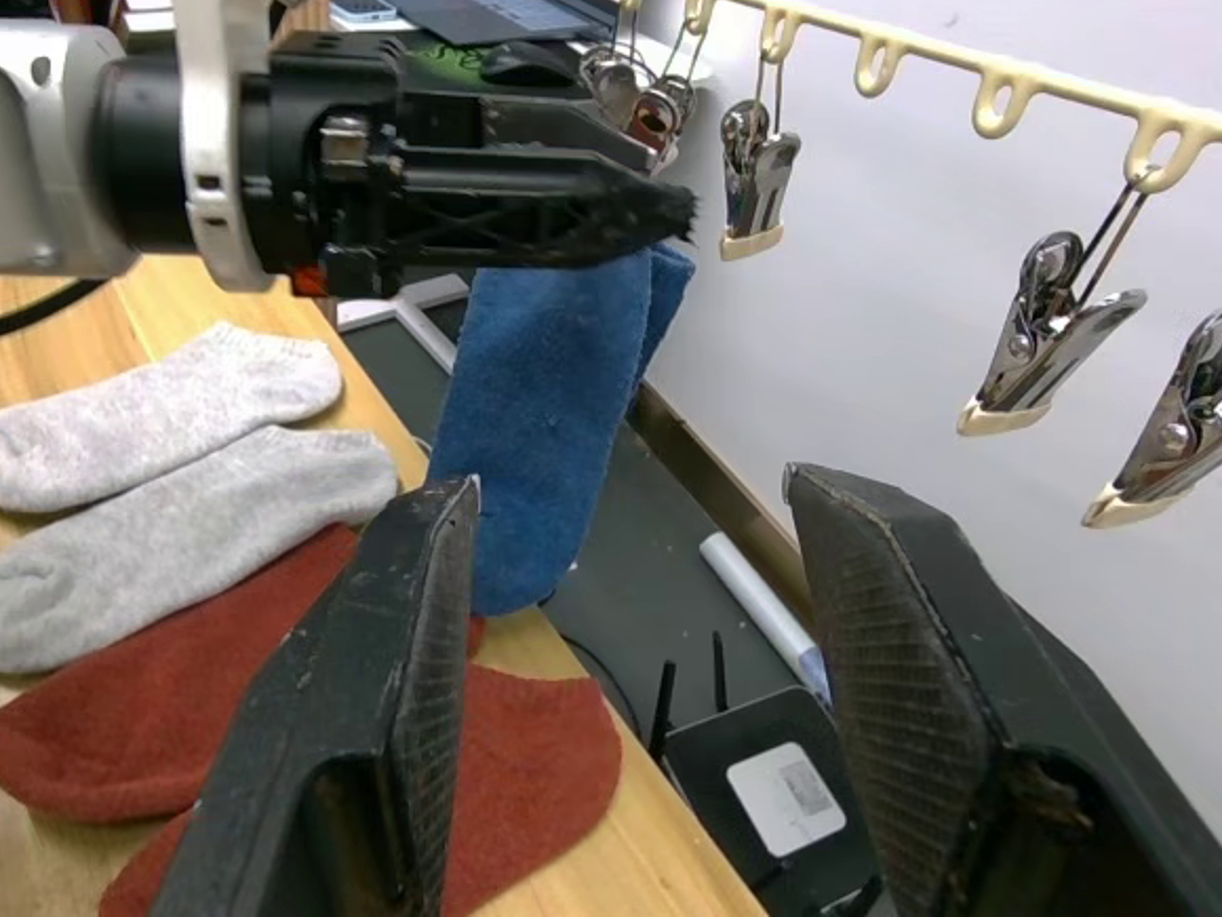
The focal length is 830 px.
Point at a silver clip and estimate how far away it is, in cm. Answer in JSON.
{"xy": [1189, 437], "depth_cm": 15.4}
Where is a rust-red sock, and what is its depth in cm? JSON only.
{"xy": [538, 774], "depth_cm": 29.2}
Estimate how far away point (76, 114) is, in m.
0.18
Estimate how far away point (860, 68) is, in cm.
20.1
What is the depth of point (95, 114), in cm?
18.8
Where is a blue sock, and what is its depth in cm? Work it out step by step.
Position in the image: (557, 346)
Edges: (450, 382), (611, 446)
Apparent size = sqrt((611 - 450)^2 + (446 - 382)^2) = 173 px
Physical size ≈ 6.3 cm
Distance = focal length * physical size / apparent size = 830 * 6.3 / 173 = 30.2 cm
